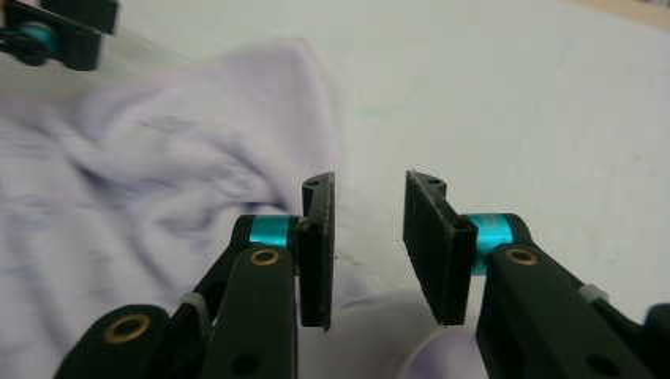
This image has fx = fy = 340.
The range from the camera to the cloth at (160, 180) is 204mm.
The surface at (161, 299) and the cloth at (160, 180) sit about 73mm from each other.
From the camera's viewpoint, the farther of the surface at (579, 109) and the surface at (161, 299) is the surface at (579, 109).
